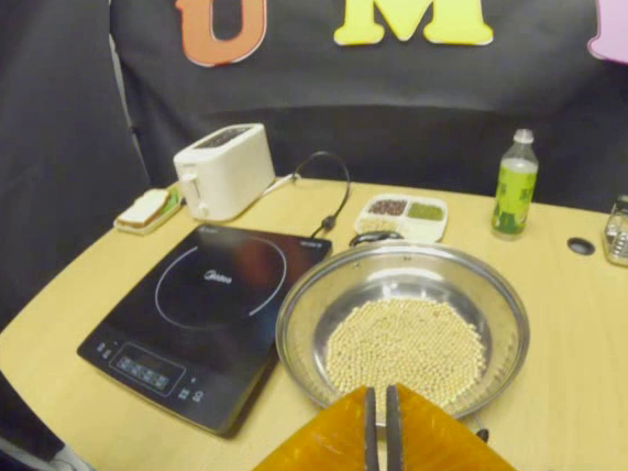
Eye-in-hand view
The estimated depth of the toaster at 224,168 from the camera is 66 cm.
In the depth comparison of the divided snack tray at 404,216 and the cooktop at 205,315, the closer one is the cooktop.
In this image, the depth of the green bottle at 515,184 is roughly 49 cm.
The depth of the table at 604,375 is 29 cm.
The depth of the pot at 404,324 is 42 cm.
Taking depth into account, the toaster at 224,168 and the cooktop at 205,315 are 35 cm apart.
